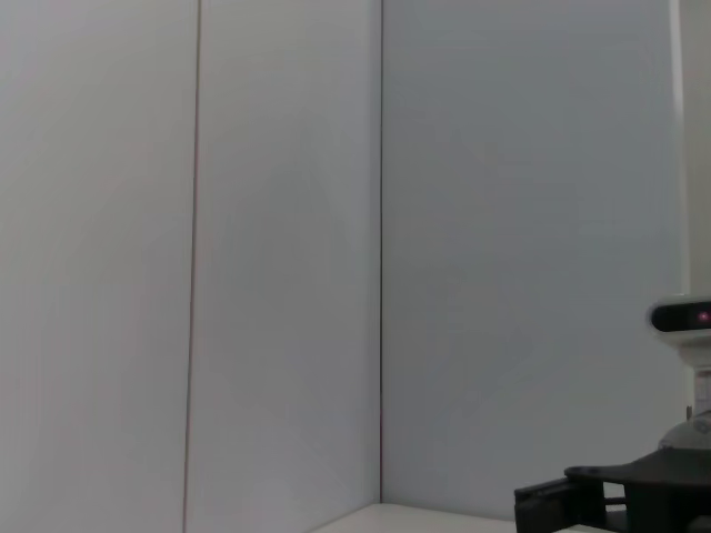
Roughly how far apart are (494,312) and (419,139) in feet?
0.890

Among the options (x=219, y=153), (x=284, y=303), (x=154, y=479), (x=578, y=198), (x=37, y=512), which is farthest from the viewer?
(x=578, y=198)

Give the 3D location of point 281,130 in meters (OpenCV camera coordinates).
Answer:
(-0.076, -0.160, 0.776)

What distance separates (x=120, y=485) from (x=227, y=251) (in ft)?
0.789

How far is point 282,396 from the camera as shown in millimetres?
761

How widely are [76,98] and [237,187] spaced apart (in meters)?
0.201

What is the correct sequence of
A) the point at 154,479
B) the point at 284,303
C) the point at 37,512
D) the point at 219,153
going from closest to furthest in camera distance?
the point at 37,512 < the point at 154,479 < the point at 219,153 < the point at 284,303

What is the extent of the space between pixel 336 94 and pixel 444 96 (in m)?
0.167

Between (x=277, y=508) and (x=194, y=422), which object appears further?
(x=277, y=508)

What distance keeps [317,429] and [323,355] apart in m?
0.089

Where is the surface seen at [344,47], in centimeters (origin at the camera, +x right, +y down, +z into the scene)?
(-0.4, -30.0, 91.3)

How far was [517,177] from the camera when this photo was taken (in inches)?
35.32

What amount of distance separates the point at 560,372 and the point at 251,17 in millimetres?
559

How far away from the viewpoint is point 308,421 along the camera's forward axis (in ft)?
2.640

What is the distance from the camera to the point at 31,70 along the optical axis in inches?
19.66

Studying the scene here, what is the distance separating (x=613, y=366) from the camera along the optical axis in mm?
826

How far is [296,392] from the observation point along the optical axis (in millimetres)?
785

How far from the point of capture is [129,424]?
0.570 metres

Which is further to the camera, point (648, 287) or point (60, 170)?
point (648, 287)

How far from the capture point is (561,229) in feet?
2.840

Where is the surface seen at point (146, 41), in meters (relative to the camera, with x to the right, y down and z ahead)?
(-0.177, -0.200, 0.598)

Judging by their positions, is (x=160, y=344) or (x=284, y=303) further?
(x=284, y=303)

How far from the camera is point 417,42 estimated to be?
3.226 feet
